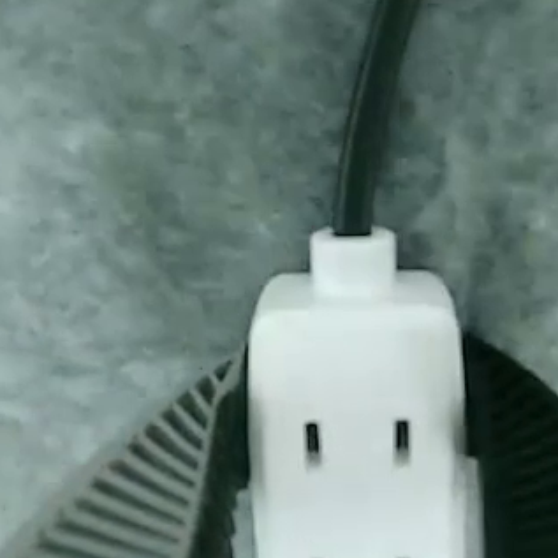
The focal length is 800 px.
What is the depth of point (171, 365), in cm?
12.5
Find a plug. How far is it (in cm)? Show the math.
Pixel: (354, 377)
Opposite edges: (251, 429), (462, 424)
Span in the image = √((462 - 251)² + (429 - 424)²) = 211 px
True span ≈ 2.7 cm
Depth = focal length × true span / span in the image = 800 × 2.7 / 211 = 10.2 cm
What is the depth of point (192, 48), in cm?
10.1
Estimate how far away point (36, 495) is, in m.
0.139
